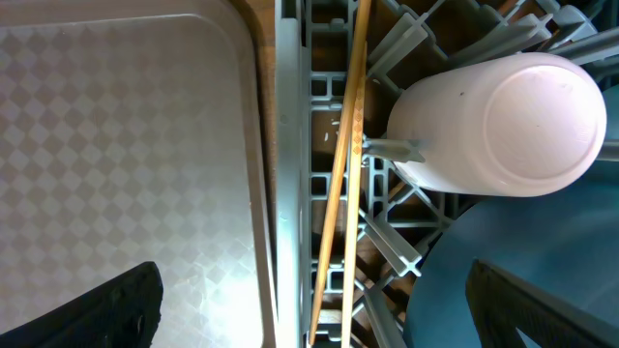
1. how far is the pink cup in front of gripper along the direction its pointing
Measure in centimetres. Digits only.
4.5
2. Wrist camera view: which way, up or down, to aim the gripper at the pink cup?
up
3. teleop check: sideways distance from claw to the pink cup (centimetres)? Digits only. Use signs: + is right.
7.5
